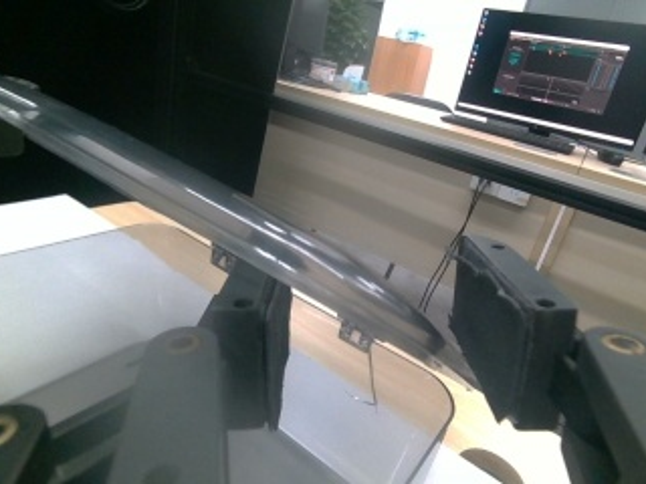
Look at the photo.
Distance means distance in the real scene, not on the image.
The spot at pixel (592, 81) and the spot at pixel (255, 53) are 1.05 m apart.
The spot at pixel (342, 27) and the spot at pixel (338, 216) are 2.87 m apart.
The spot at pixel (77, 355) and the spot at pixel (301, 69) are 1.86 m apart.
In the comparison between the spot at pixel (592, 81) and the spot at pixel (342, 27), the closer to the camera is the spot at pixel (592, 81).
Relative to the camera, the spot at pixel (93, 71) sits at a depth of 1.24 m.
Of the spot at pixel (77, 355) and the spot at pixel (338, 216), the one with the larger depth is the spot at pixel (338, 216).
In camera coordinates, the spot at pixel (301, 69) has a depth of 1.95 m.
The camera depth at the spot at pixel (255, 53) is 1.24 m.
